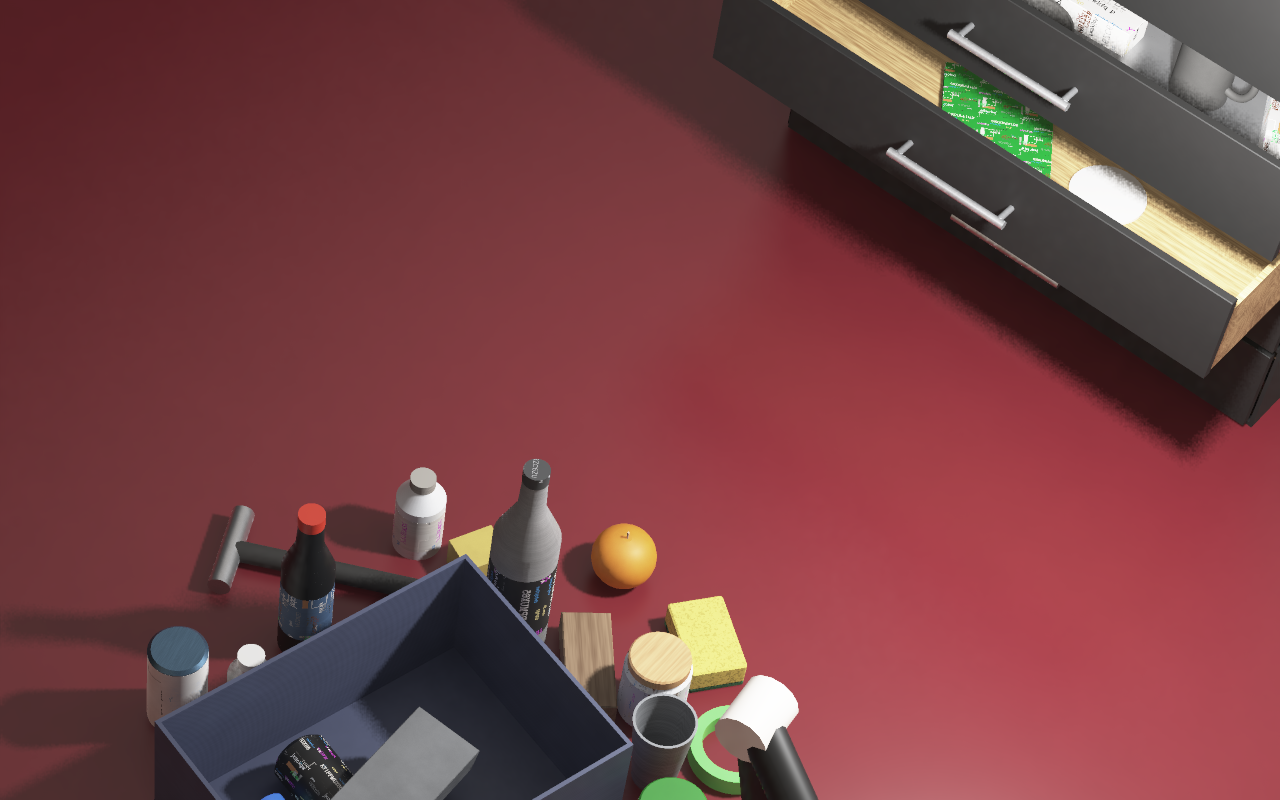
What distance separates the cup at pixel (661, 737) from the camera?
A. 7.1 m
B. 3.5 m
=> B.
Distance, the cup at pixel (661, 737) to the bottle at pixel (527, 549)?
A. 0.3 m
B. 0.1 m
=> A.
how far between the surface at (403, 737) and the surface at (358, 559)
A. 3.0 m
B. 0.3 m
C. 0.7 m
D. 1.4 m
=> B.
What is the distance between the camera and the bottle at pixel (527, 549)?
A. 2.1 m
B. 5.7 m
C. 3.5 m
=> C.
